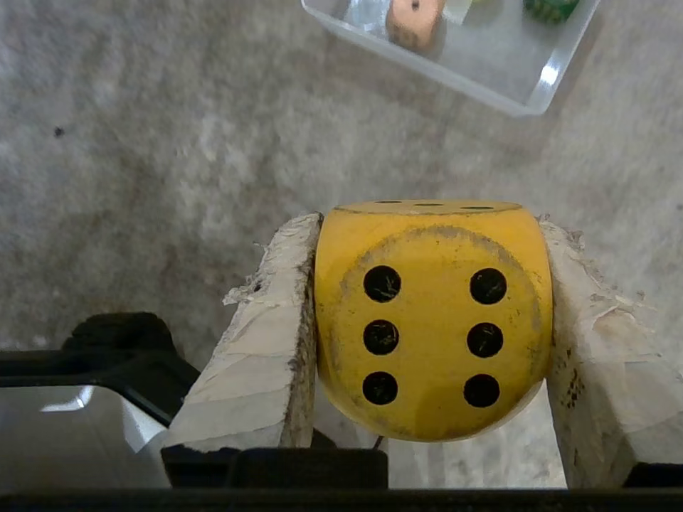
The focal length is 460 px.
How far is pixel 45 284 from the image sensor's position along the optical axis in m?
0.607

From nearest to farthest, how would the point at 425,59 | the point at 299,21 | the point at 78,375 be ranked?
1. the point at 78,375
2. the point at 425,59
3. the point at 299,21

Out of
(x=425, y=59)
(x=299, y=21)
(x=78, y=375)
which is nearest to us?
(x=78, y=375)

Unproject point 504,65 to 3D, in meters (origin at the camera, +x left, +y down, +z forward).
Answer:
(-0.183, -0.215, 0.500)

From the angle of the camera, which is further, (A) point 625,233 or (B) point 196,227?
(B) point 196,227

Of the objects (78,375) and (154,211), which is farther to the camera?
(154,211)

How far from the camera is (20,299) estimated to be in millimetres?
614

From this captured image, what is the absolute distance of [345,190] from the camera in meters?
0.541

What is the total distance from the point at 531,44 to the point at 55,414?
56.1 centimetres

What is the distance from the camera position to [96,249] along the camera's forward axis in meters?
0.593

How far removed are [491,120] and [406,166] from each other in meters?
0.110

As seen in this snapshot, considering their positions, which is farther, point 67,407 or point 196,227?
point 196,227

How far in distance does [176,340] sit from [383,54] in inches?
16.63

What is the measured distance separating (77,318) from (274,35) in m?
0.425

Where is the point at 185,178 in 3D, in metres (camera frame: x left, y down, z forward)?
(0.186, -0.093, 0.567)

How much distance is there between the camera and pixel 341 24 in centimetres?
49.2

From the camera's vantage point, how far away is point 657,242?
1.622 ft

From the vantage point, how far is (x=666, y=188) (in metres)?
0.488

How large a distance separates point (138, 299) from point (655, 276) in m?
0.623

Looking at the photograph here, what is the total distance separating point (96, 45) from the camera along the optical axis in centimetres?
56.8

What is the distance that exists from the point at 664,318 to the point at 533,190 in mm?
218

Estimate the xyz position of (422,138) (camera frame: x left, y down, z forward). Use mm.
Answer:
(-93, -135, 522)

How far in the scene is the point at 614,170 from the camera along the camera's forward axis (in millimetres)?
494
